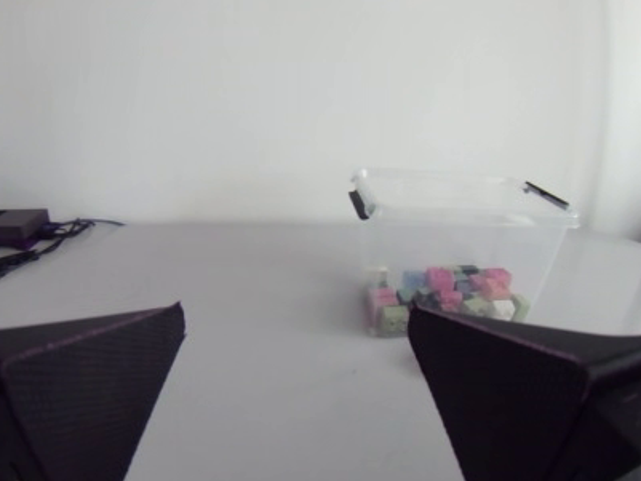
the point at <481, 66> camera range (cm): 70.2
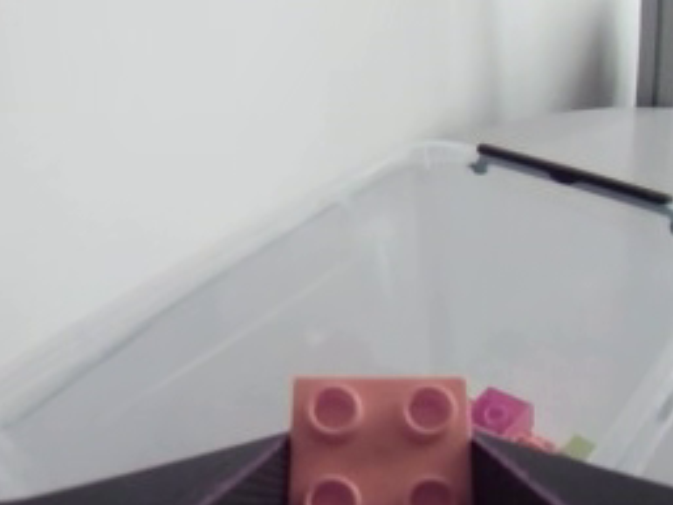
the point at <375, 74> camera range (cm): 68.4
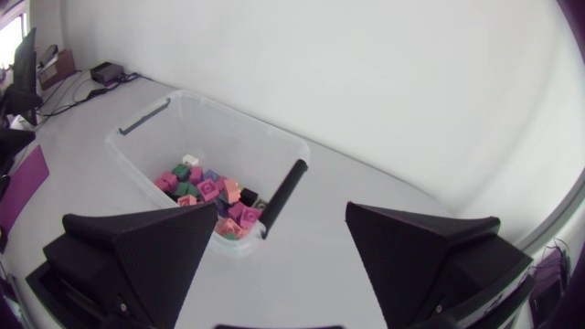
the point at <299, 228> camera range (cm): 39.1
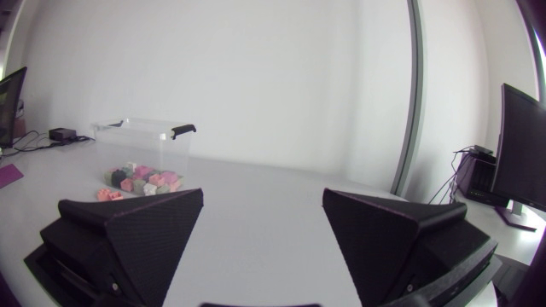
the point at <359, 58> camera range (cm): 73.1
